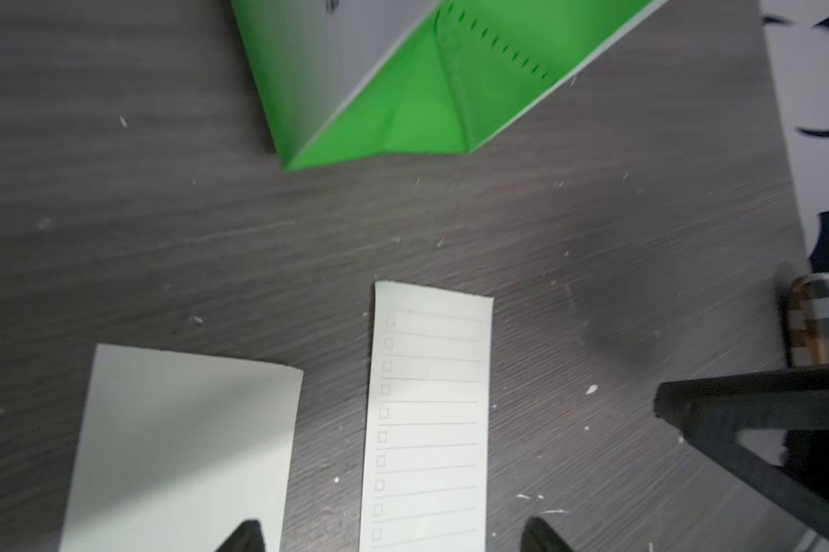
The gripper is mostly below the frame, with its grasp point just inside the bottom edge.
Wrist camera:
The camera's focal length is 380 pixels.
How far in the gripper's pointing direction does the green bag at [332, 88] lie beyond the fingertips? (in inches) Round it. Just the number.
3
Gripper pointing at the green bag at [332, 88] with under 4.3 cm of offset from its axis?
no
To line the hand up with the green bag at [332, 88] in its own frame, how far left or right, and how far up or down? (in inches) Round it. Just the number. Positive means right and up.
-1, 4
